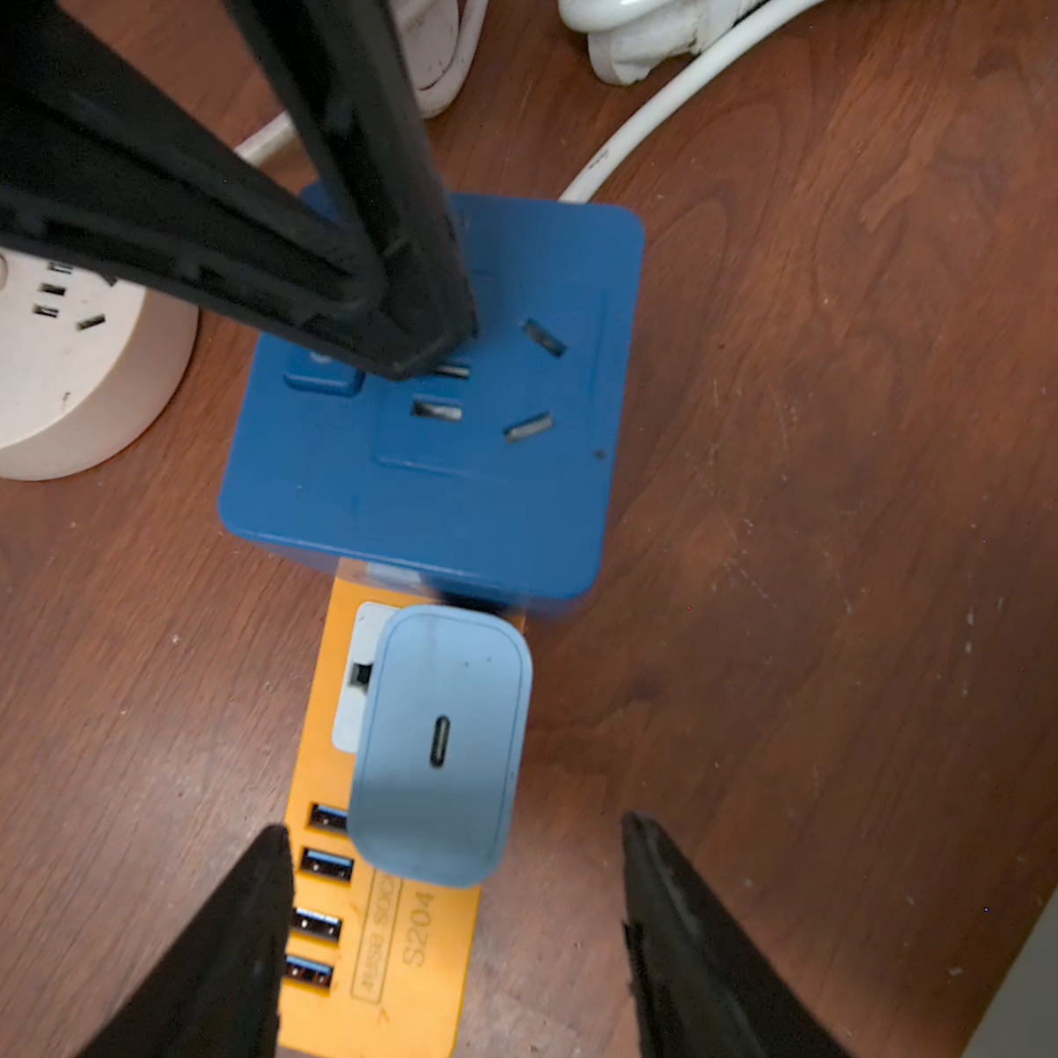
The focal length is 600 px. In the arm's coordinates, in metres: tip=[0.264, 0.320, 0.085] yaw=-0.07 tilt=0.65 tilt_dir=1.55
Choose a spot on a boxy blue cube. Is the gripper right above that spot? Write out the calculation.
Boxy blue cube: pixel (443, 477)
Spot straight below the gripper: (472, 856)
Offset right in the picture ≈ -0.004 m
Offset up in the picture ≈ 0.055 m
Picture right, in the arm's axes = (cos(yaw), sin(yaw)) = (cos(-0.07), sin(-0.07)) = (0.998, -0.070)
Picture up, in the arm's axes = (-sin(yaw), cos(yaw)) = (0.070, 0.998)
Move = offset right × picture right + offset up × picture up = -0.004 × (0.998, -0.070) + 0.055 × (0.070, 0.998) = (0.000, 0.055) m
Target = tip + move = (0.264, 0.320) + (0.000, 0.055) = (0.264, 0.375) m
Length of the move = √(0.000² + 0.055²) = 0.055 m
Lined up (within 0.02 m)? 0.055 ≥ 0.02, so no
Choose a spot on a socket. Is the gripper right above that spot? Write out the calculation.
Socket: pixel (12, 363)
Spot straight below the gripper: (472, 856)
Offset right in the picture ≈ -0.128 m
Offset up in the picture ≈ 0.101 m
Picture right, in the arm's axes = (cos(yaw), sin(yaw)) = (cos(-0.07), sin(-0.07)) = (0.998, -0.070)
Picture up, in the arm's axes = (-sin(yaw), cos(yaw)) = (0.070, 0.998)
Move = offset right × picture right + offset up × picture up = -0.128 × (0.998, -0.070) + 0.101 × (0.070, 0.998) = (-0.121, 0.110) m
Target = tip + move = (0.264, 0.320) + (-0.121, 0.110) = (0.143, 0.430) m
Length of the move = √((-0.121)² + 0.110²) = 0.164 m
Lined up (within 0.02 m)? 0.164 ≥ 0.02, so no
